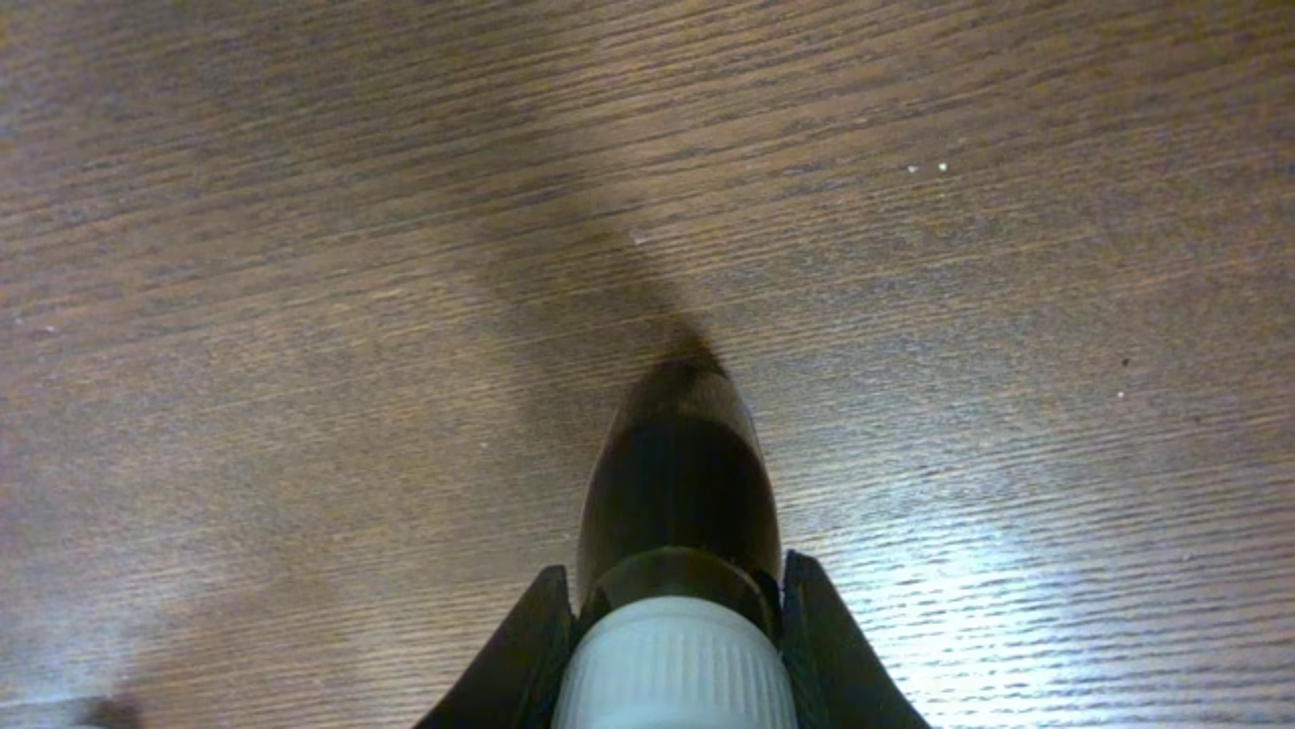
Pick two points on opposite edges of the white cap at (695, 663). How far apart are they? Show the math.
Actual span ≈ 2.2 cm
Edges: (569, 663), (780, 663)
Span in the image = 780 − 569 = 211 px
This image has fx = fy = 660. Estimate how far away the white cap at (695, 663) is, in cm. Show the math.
Distance from the camera = focal length × actual span / span in the image = 660 × 2.2 / 211 = 6.9 cm
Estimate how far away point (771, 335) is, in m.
0.164
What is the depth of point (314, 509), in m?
0.182
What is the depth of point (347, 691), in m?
0.194
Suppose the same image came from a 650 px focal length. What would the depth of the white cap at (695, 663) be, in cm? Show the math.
Distance from the camera = focal length × actual span / span in the image = 650 × 2.2 / 211 = 6.8 cm
